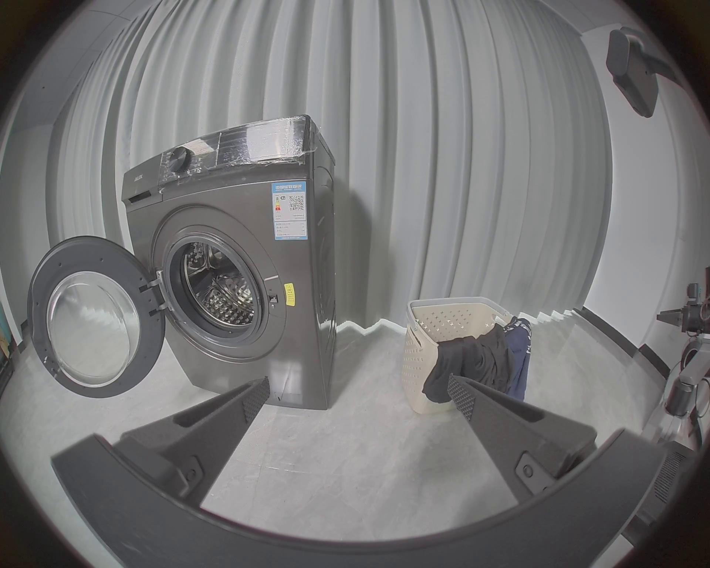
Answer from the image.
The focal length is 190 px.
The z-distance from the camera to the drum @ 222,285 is 717 mm.
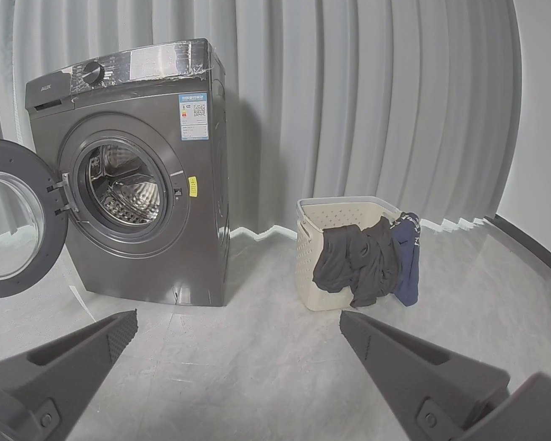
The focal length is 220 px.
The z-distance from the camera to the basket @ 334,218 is 891 mm.
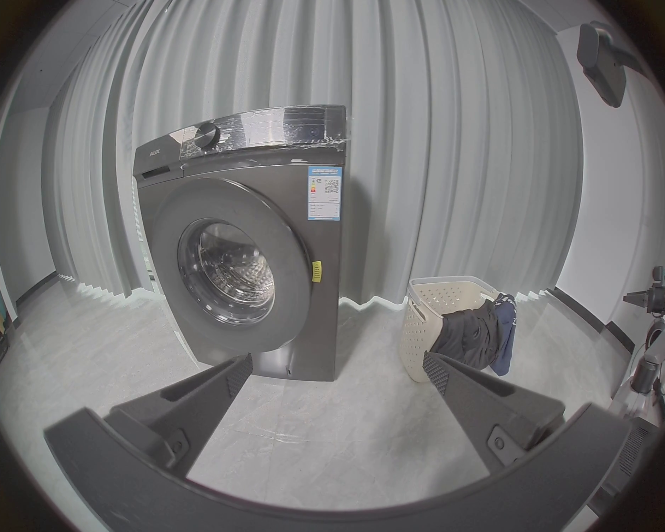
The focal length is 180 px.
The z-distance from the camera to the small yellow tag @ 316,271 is 424 mm.
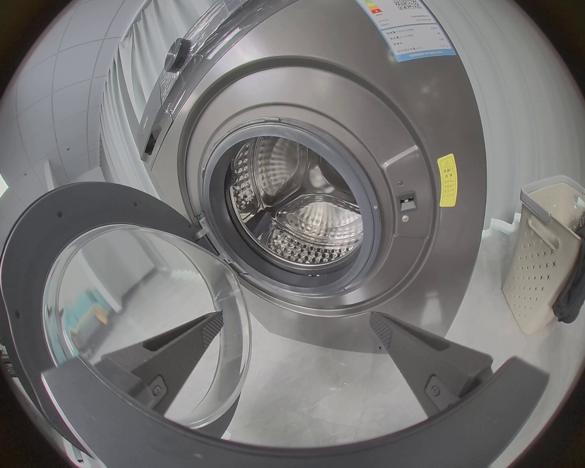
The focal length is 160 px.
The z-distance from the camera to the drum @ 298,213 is 565 mm.
